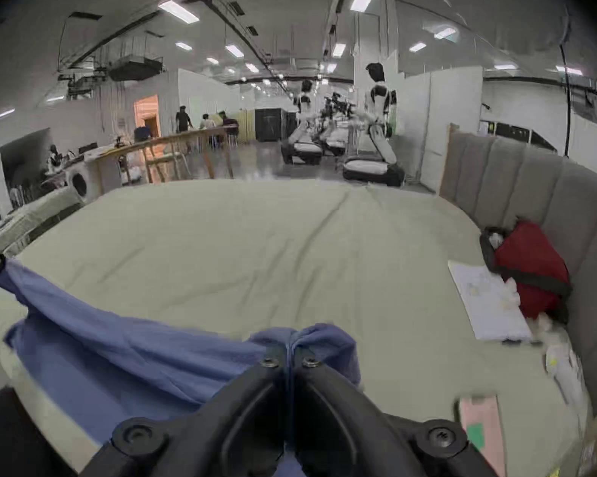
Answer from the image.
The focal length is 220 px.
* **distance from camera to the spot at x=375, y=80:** 190 centimetres
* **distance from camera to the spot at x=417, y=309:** 31 centimetres
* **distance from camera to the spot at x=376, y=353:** 24 centimetres
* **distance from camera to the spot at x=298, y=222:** 58 centimetres
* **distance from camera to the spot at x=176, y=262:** 40 centimetres
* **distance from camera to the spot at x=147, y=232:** 53 centimetres
